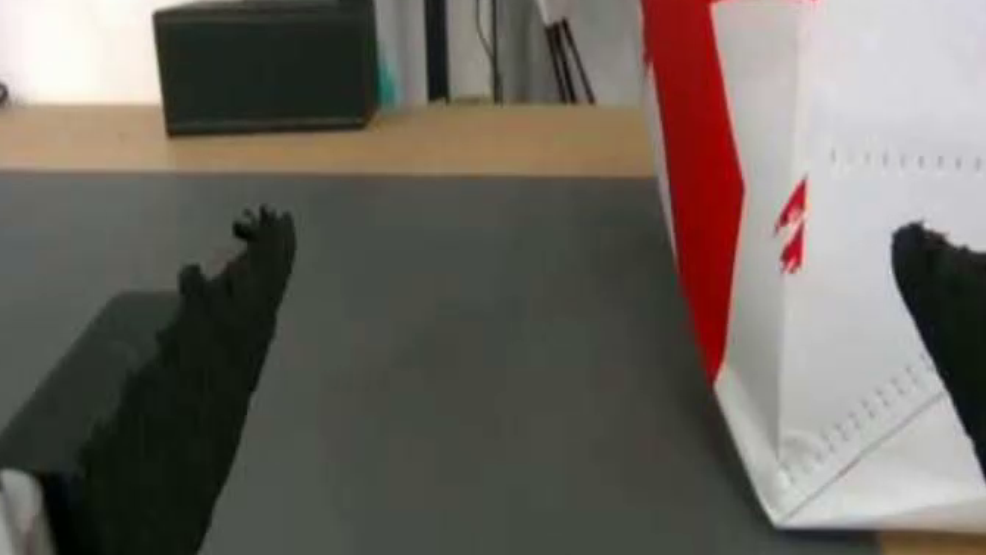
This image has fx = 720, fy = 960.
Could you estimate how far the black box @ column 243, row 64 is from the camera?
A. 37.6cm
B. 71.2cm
B
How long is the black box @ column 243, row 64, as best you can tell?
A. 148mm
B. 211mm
B
